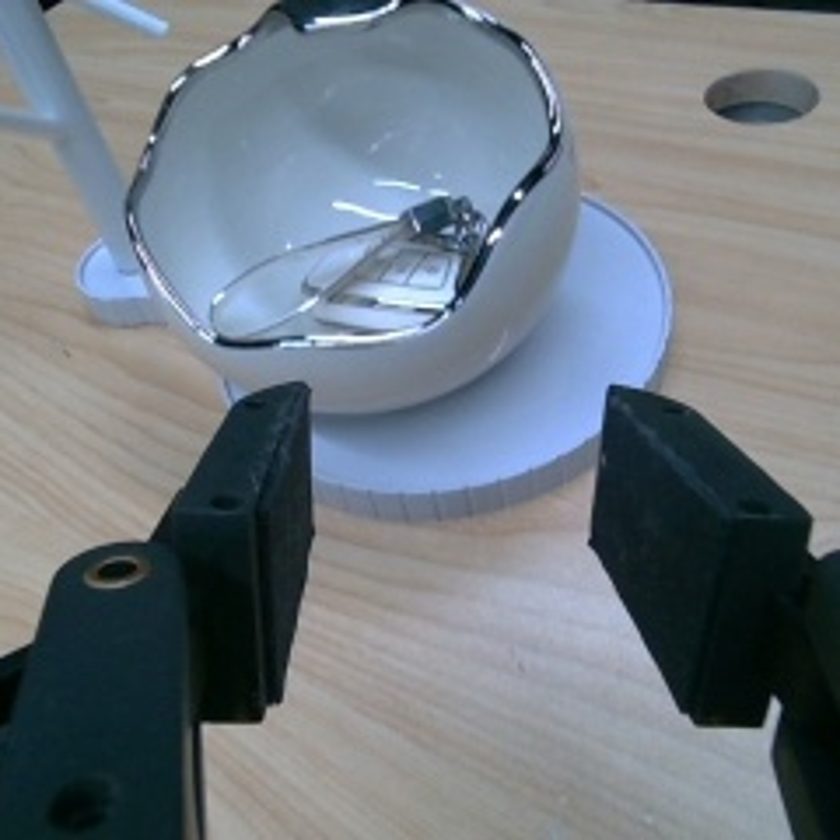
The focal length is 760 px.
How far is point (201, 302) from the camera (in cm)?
24.3
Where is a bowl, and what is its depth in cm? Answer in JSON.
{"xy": [362, 148], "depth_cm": 27.0}
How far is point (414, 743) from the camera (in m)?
0.20
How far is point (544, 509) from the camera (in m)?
0.24
